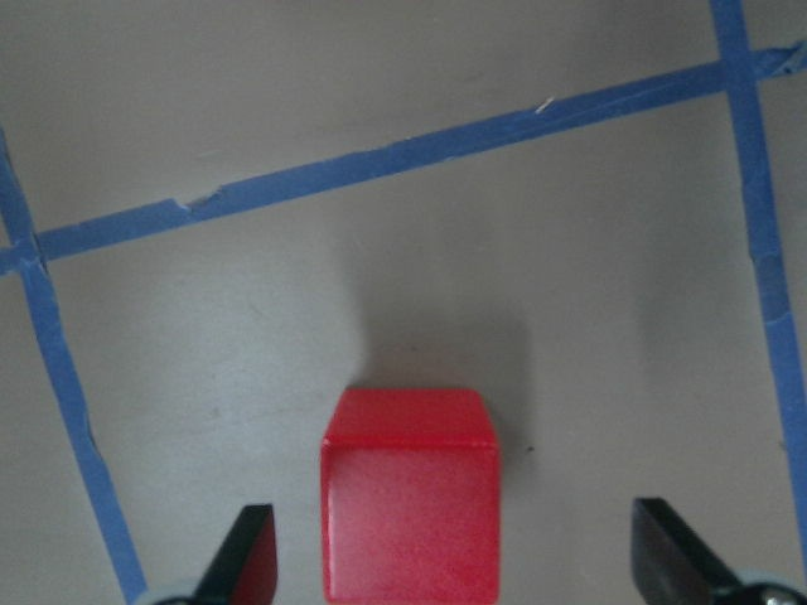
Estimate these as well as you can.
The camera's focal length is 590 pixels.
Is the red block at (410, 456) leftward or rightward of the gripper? Hmm, left.
